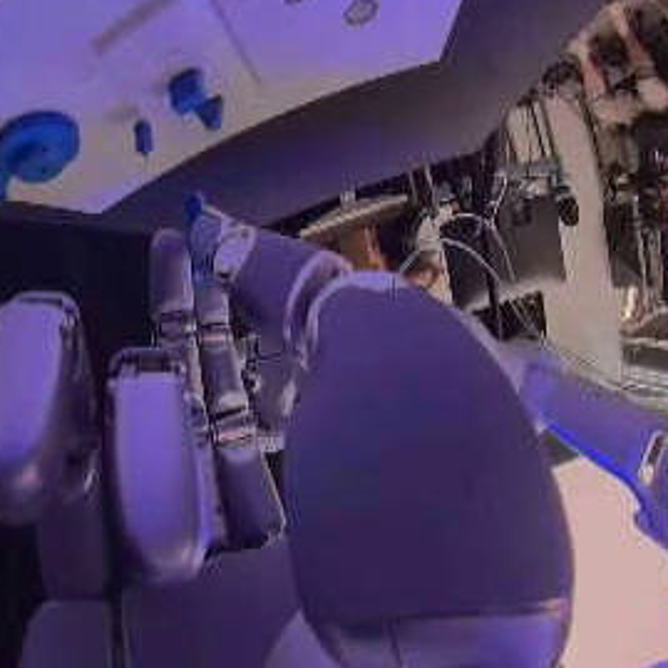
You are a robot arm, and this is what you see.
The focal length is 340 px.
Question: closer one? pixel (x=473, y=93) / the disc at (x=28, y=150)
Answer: Between pixel (x=473, y=93) and the disc at (x=28, y=150), the one more in the foreground is the disc at (x=28, y=150).

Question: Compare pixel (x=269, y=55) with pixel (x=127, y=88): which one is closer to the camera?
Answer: Of pixel (x=269, y=55) and pixel (x=127, y=88), the lower depth value goes to pixel (x=127, y=88).

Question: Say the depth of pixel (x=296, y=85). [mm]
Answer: Looking through the camera, pixel (x=296, y=85) is about 250 millimeters away.

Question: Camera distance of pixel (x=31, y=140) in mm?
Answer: The range from the camera to pixel (x=31, y=140) is 141 millimeters.

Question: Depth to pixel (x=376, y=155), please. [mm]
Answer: From the viewpoint of this photo, pixel (x=376, y=155) is 503 millimeters away.

